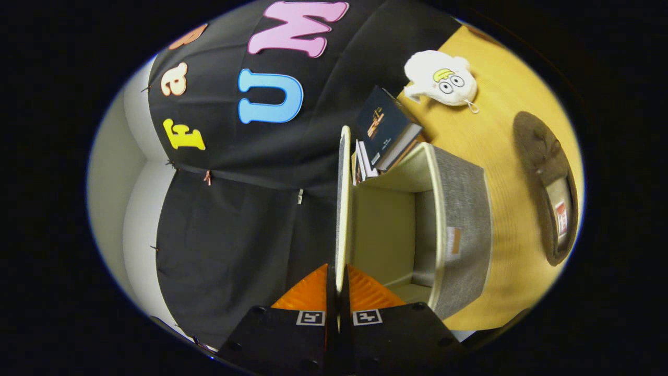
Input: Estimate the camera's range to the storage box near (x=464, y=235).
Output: approximately 14.7 cm
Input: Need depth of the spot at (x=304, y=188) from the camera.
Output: approximately 112.3 cm
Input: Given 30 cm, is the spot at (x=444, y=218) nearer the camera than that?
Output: yes
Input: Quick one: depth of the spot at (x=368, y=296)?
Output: approximately 8.7 cm
